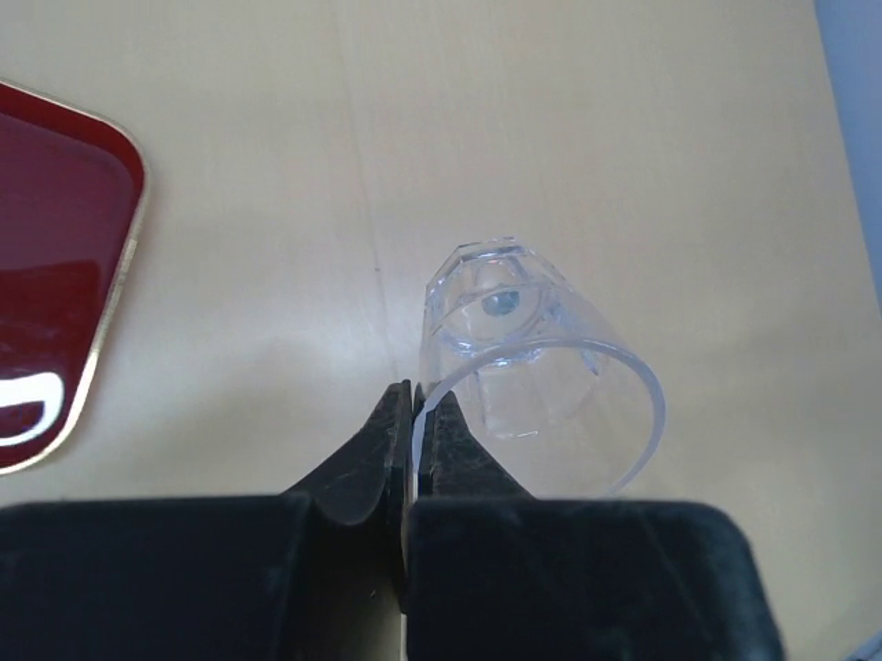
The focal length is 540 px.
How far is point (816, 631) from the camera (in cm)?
47.7
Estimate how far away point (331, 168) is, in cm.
31.7
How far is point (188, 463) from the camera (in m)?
0.263
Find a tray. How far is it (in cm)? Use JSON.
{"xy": [75, 178], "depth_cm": 25.5}
